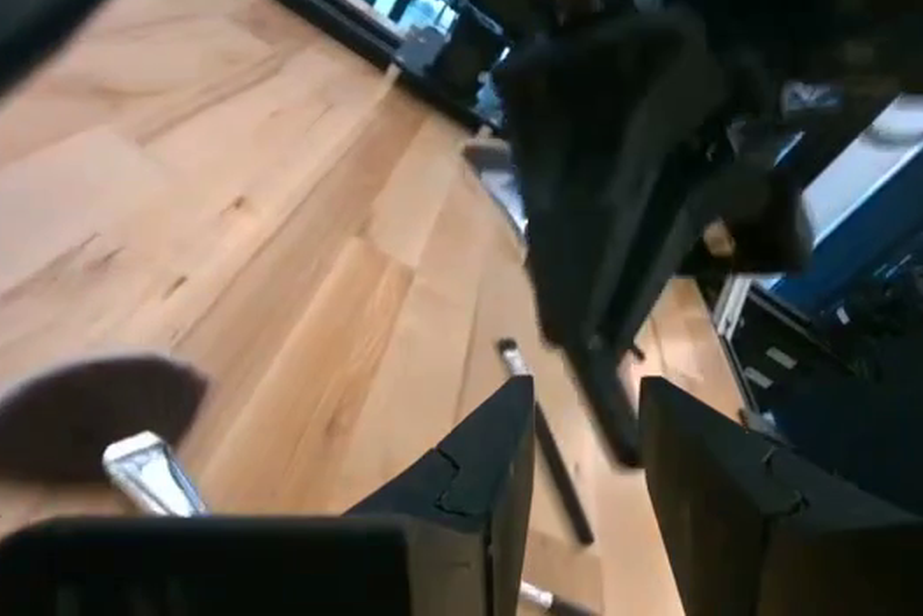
On which side, left or right, of the fingers is the silver ferrule near column 146, row 474?
Options: right | left
-> left
find the forward offset of the silver ferrule near column 146, row 474 from the fingertips along the tool axis
Options: 80 millimetres | 32 millimetres | 126 millimetres | 50 millimetres
-> 50 millimetres
In its own camera frame, must the tool tip rise or drop to point straight at the silver ferrule near column 146, row 474?
Options: up | down
-> down
